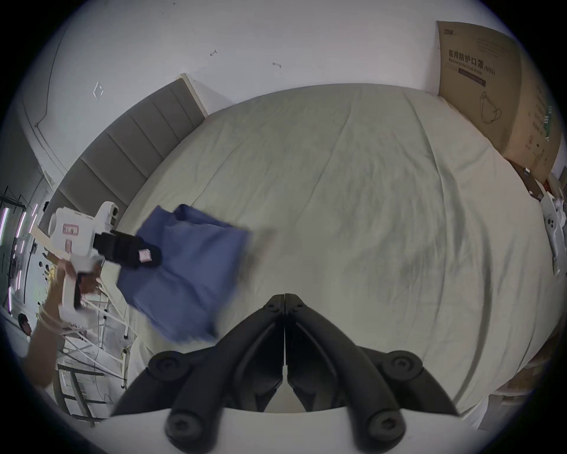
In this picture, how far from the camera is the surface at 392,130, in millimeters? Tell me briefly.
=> The camera is separated from the surface at 392,130 by 312mm.
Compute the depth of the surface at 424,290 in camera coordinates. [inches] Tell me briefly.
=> From where the picture was taken, the surface at 424,290 is about 5.8in away.
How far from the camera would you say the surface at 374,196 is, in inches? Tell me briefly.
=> Measured from the camera, the surface at 374,196 is 9.2in away.
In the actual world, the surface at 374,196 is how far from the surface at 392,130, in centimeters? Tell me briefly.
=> The segment joining the surface at 374,196 and the surface at 392,130 has a length of 24.2cm.
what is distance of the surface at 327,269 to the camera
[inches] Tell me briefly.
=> In camera coordinates, the surface at 327,269 has a depth of 7.8in.
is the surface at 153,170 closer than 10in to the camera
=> No.
